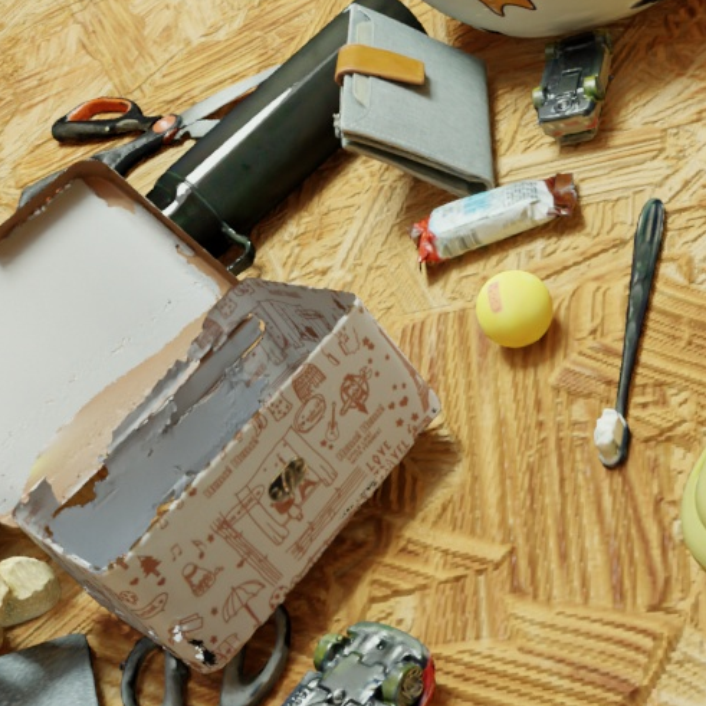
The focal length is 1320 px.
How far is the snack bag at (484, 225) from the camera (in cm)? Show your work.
Opposite edges: (414, 242), (575, 184)
Actual span across the view ≈ 9.8 cm
Span in the image = √((575 - 414)² + (242 - 184)²) = 171 px
Distance from the camera = focal length · actual span / span in the image = 1320 · 9.8 / 171 = 75.6 cm
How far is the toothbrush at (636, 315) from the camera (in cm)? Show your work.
Opposite edges: (651, 200), (607, 468)
Actual span across the view ≈ 13.8 cm
Span in the image = √((651 - 607)² + (468 - 200)²) = 272 px
Distance from the camera = focal length · actual span / span in the image = 1320 · 13.8 / 272 = 67.0 cm
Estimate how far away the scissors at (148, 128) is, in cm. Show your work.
Opposite edges: (19, 202), (275, 68)
Actual span across the view ≈ 21.7 cm
Span in the image = √((275 - 19)² + (202 - 68)²) = 289 px
Distance from the camera = focal length · actual span / span in the image = 1320 · 21.7 / 289 = 99.1 cm
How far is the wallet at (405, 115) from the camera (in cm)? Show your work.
Opposite edges: (353, 4), (493, 186)
Actual span across the view ≈ 14.2 cm
Span in the image = √((493 - 353)² + (186 - 4)²) = 230 px
Distance from the camera = focal length · actual span / span in the image = 1320 · 14.2 / 230 = 81.5 cm
